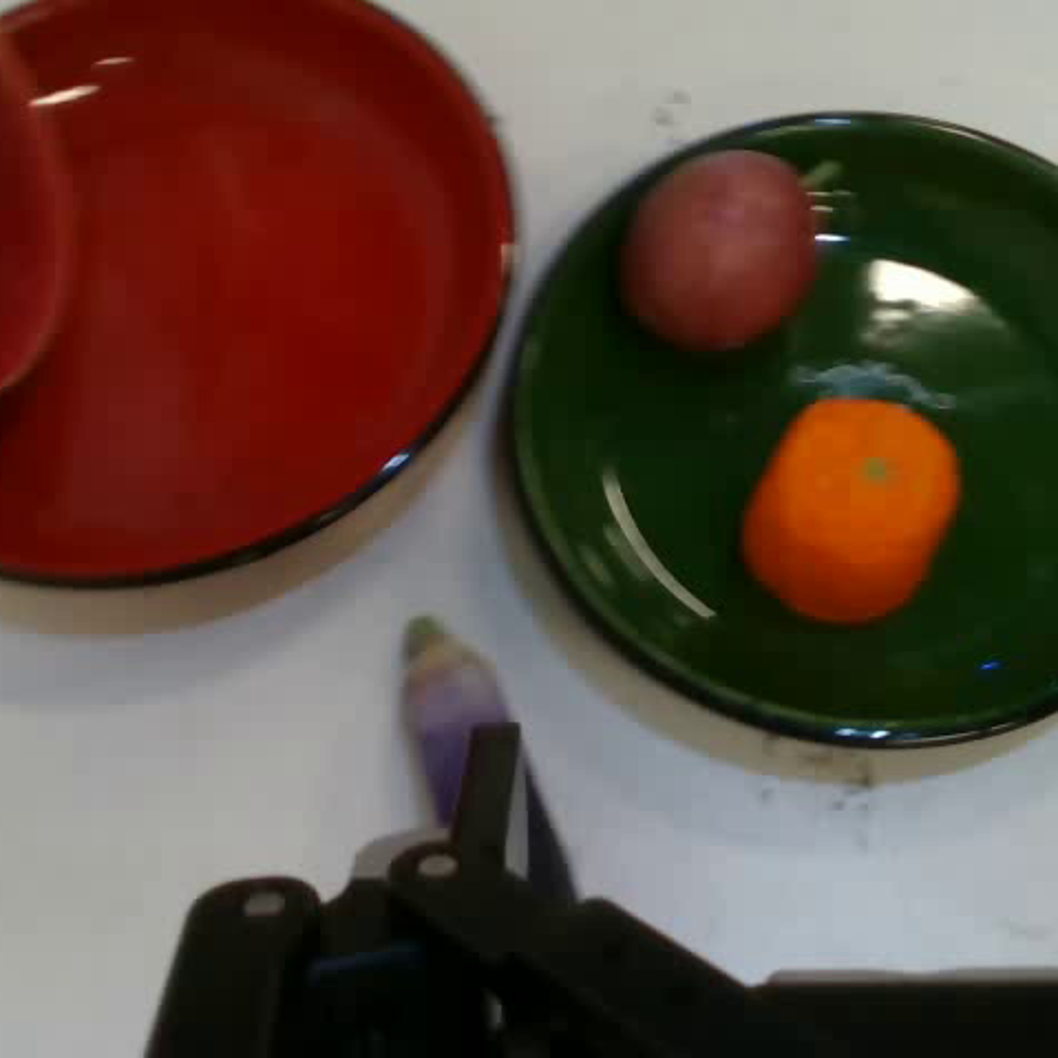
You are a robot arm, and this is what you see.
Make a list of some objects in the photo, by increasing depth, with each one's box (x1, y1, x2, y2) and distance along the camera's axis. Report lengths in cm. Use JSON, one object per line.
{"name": "purple eggplant", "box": [404, 616, 574, 899], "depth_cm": 39.5}
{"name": "reddish round fruit", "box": [621, 150, 817, 353], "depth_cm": 41.5}

